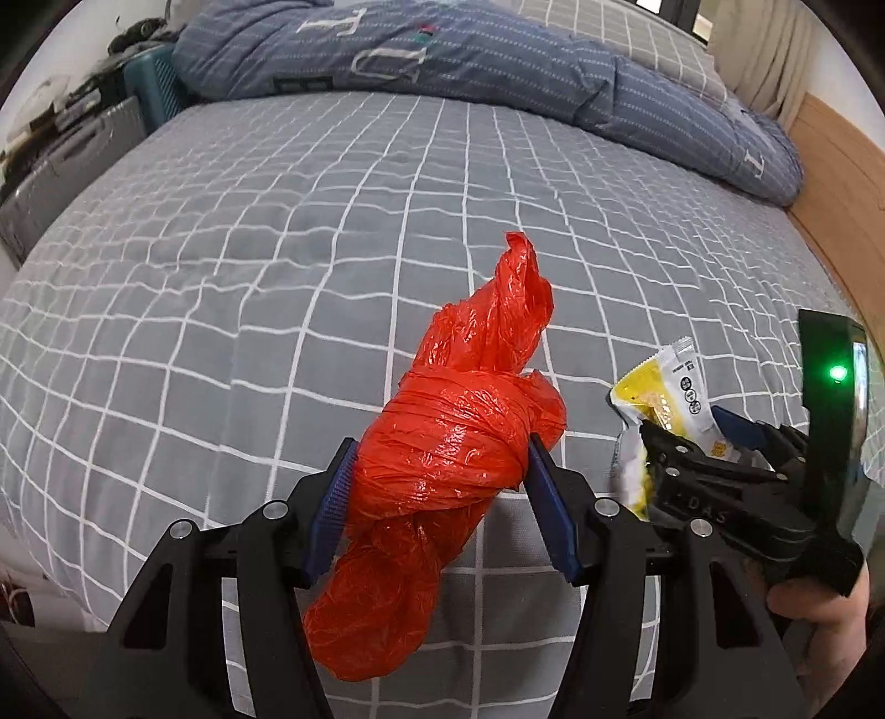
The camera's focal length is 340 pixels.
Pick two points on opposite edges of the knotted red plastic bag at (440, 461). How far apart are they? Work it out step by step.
Real size ≈ 4.3 cm
Endpoints: (373, 422), (497, 495)
Size in the image = √((497 - 373)² + (495 - 422)²) = 144 px
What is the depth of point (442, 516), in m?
0.09
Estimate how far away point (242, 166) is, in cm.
31.2
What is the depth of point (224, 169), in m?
0.31
